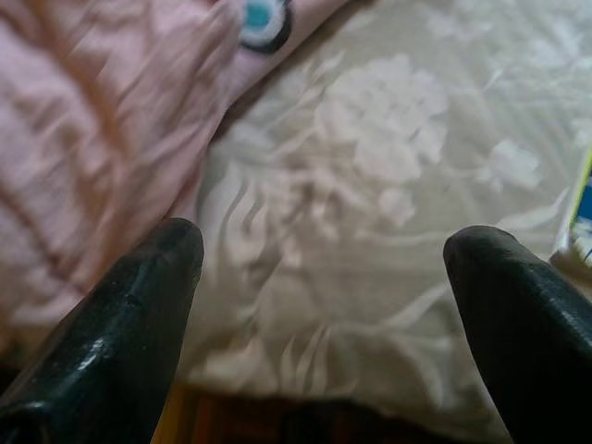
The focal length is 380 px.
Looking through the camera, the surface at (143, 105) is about 16.3 cm away.
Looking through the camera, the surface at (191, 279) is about 9.4 cm away.
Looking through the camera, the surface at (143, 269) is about 7.0 cm away.
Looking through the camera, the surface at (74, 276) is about 17.8 cm away.
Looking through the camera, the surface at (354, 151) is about 24.2 cm away.
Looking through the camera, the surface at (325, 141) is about 24.4 cm away.
